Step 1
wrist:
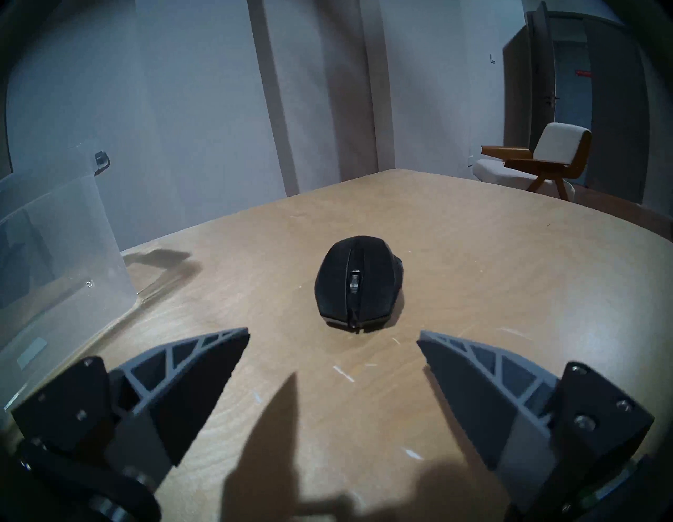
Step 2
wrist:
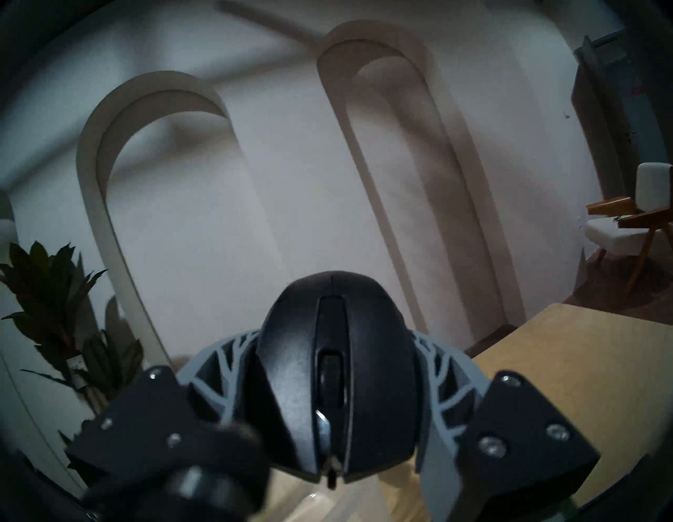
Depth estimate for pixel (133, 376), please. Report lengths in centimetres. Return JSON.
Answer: {"answer_cm": 98.1}
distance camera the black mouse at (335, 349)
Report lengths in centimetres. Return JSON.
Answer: {"answer_cm": 8.4}
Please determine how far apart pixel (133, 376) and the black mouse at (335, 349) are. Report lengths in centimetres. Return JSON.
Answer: {"answer_cm": 134.5}
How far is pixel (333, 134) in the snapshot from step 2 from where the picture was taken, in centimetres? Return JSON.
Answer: {"answer_cm": 126.6}
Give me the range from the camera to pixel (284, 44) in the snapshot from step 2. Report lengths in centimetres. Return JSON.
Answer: {"answer_cm": 121.1}
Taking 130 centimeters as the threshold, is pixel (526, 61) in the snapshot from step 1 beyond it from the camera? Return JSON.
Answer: {"answer": true}
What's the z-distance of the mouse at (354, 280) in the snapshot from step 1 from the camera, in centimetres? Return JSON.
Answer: {"answer_cm": 17.9}
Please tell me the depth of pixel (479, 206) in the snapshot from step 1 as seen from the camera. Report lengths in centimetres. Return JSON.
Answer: {"answer_cm": 34.3}
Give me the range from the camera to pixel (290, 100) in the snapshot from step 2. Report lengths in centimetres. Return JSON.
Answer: {"answer_cm": 121.7}
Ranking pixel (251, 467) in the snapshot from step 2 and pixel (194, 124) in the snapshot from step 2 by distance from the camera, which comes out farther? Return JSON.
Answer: {"answer": "pixel (194, 124) in the snapshot from step 2"}
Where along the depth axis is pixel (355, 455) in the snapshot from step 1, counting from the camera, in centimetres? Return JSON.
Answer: {"answer_cm": 10.8}
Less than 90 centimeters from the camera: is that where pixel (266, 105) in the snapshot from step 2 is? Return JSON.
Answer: {"answer": false}
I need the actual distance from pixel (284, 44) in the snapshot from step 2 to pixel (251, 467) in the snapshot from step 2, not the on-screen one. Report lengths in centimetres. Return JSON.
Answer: {"answer_cm": 168.4}
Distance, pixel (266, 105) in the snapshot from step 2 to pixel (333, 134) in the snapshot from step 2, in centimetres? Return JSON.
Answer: {"answer_cm": 36.0}
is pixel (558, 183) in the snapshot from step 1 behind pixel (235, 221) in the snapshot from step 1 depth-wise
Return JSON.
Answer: {"answer": true}
